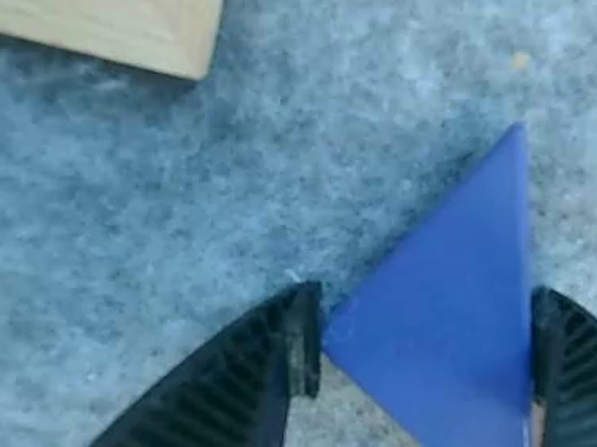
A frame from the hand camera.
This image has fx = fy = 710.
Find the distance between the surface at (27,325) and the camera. 12.0cm
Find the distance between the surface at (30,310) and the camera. 12.0cm
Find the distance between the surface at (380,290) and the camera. 10.9cm
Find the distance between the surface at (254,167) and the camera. 11.2cm
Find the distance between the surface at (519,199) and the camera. 10.1cm
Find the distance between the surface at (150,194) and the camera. 11.4cm
